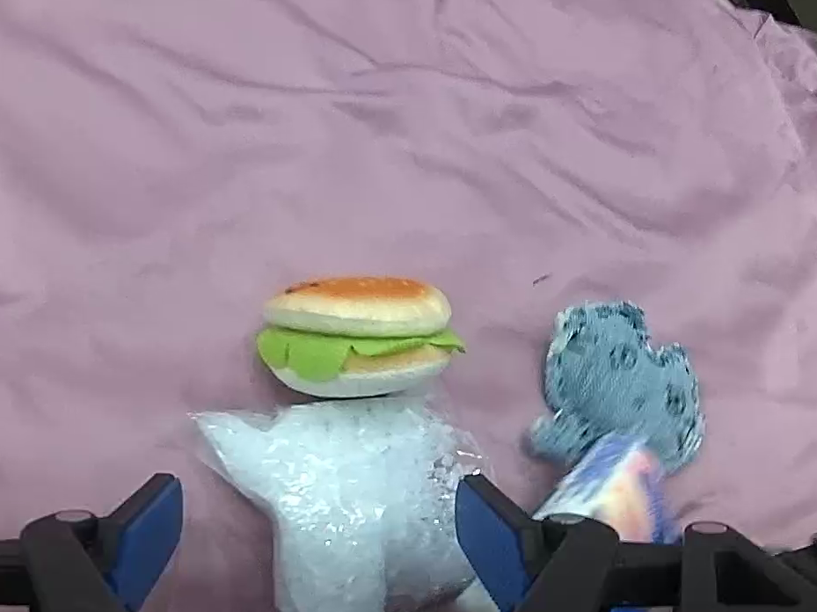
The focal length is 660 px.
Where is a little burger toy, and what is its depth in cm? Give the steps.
Pixel: (345, 337)
Opposite edges: (257, 341), (453, 332)
Span in pixels = √((453 - 257)² + (341 - 332)²) = 196 px
Actual span ≈ 5.5 cm
Depth = focal length × actual span / span in pixels = 660 × 5.5 / 196 = 18.5 cm
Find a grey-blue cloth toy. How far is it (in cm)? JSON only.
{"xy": [603, 373], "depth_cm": 19.8}
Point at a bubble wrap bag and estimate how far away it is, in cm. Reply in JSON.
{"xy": [354, 480], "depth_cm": 16.3}
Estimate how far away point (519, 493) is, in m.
0.191
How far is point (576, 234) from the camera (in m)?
0.249
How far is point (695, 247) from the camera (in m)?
0.258
